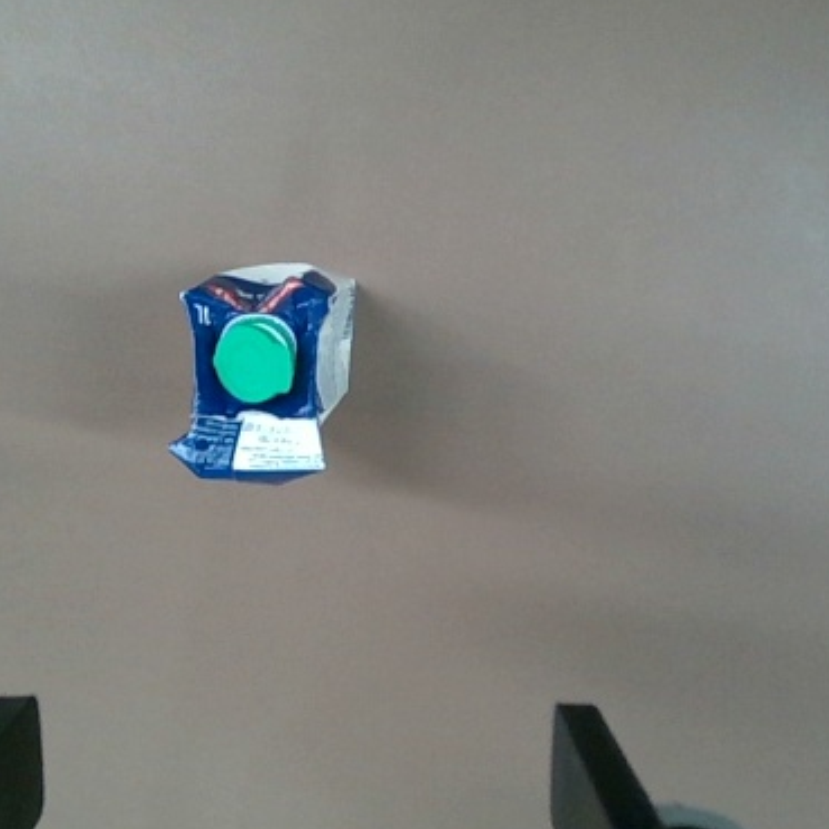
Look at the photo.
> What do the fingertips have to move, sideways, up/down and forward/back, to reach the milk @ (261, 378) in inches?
1.1 inches to the left, 2.0 inches up and 7.2 inches forward to reach the milk @ (261, 378).
